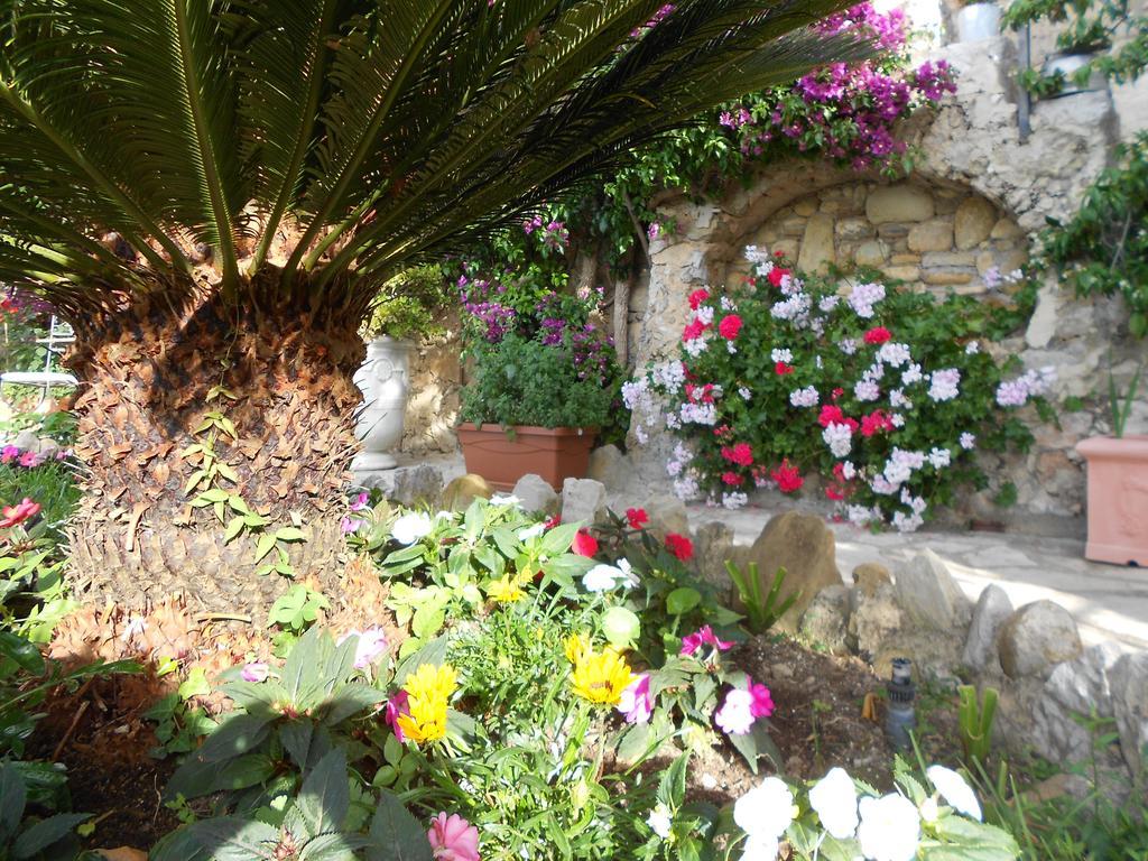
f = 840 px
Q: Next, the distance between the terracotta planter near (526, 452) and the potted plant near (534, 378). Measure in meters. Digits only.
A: 0.317
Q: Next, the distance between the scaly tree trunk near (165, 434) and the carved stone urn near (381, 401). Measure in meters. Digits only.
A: 2.510
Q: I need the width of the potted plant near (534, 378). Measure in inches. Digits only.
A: 26.1
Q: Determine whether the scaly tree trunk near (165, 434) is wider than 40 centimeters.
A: yes
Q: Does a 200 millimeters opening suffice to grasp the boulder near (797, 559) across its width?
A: no
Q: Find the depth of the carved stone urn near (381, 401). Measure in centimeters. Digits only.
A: 404.5
